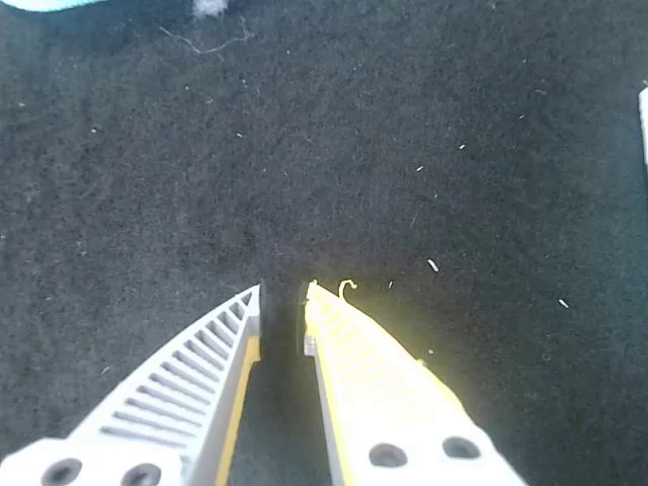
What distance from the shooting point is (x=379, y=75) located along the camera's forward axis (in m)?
0.147

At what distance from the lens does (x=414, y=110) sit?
143 mm

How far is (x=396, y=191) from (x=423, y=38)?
0.054m

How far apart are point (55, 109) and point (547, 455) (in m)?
0.192

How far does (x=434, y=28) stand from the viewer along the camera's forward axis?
153 mm

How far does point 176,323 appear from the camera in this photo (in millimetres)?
138

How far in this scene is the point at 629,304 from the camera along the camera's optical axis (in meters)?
0.138

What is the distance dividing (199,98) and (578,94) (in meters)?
0.120

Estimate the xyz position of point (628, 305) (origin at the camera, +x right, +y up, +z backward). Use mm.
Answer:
(94, -21, -138)

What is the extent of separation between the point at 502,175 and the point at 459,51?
45 mm

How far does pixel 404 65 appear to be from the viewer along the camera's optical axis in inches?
5.86

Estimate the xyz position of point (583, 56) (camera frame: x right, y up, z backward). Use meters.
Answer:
(0.086, 0.057, -0.147)

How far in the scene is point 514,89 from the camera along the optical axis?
14.7cm

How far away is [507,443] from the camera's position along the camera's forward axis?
0.413 ft

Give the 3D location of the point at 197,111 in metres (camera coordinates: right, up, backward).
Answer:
(-0.037, 0.040, -0.148)

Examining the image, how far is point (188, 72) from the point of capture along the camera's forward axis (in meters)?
0.151

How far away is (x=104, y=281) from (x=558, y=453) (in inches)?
5.66

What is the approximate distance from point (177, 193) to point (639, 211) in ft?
0.466
